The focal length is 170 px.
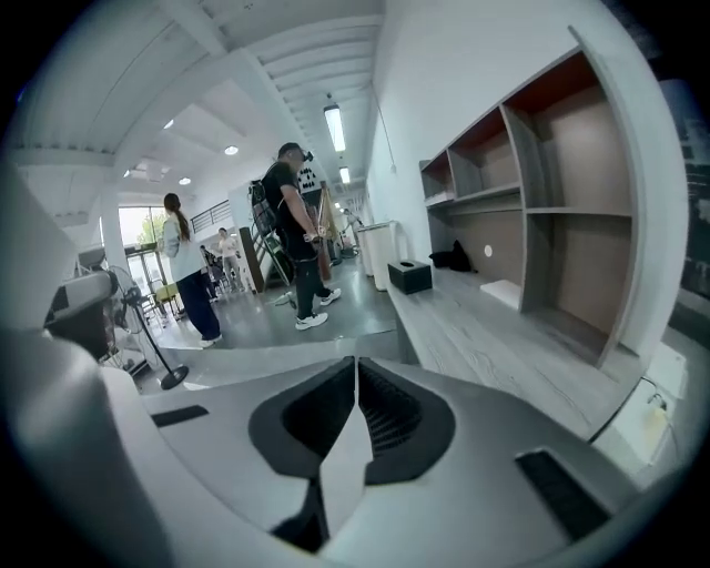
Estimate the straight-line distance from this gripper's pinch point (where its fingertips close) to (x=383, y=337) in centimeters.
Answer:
117.5

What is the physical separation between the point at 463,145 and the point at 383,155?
1.917 metres

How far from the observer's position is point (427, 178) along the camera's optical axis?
805 millimetres

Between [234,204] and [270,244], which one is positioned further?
[234,204]

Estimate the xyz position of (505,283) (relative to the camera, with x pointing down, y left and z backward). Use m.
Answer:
(0.021, -0.553, -0.515)

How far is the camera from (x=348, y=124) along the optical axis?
7.580ft

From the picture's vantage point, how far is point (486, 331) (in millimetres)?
342

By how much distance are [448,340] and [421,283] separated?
1.072 ft

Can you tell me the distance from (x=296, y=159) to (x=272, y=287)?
2.739 meters

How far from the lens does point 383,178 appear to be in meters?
2.352

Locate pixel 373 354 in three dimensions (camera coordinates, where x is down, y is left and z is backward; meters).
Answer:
(0.600, -0.111, -1.240)

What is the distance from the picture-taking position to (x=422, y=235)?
4.622ft

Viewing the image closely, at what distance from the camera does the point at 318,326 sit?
1.432 meters

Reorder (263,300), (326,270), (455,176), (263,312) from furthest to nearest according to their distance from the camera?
(326,270) > (263,300) > (263,312) > (455,176)

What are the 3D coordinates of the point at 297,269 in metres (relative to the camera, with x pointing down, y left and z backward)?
(-0.075, 0.512, -1.349)

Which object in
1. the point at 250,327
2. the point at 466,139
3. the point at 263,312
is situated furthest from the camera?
the point at 263,312

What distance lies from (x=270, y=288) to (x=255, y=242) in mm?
1071

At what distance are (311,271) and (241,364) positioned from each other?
1.099 meters

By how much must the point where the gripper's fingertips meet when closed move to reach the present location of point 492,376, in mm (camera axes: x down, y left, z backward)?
(124, -244, -120)

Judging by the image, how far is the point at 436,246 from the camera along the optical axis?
913 mm

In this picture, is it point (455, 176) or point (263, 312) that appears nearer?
point (455, 176)

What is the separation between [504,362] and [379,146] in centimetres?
270.8

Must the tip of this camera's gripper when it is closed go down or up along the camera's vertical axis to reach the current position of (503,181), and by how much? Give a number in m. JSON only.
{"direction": "up", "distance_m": 0.388}

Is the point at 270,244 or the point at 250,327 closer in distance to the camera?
the point at 270,244

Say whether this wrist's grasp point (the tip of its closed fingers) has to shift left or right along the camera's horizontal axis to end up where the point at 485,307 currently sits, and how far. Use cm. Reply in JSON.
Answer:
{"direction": "right", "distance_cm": 39.0}

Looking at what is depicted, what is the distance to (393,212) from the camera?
228.5cm

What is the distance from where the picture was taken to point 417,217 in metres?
1.418
